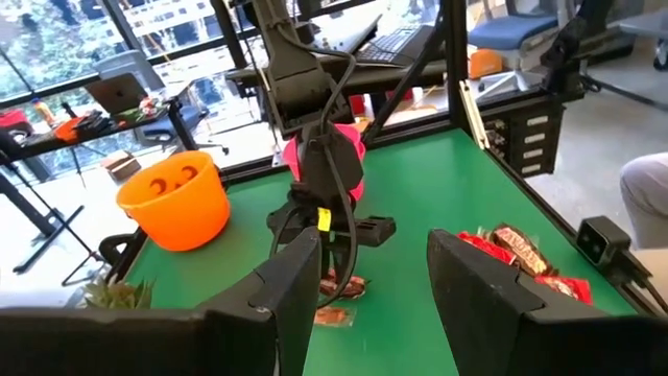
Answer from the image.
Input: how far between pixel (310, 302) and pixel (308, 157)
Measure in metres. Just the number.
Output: 0.26
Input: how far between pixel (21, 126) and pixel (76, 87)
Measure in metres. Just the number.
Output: 1.18
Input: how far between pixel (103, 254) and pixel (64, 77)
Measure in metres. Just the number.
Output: 3.40
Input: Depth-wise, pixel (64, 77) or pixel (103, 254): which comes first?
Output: pixel (103, 254)
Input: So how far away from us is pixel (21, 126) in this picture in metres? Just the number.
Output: 2.18
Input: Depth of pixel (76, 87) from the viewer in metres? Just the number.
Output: 3.14
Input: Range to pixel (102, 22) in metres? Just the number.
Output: 2.93
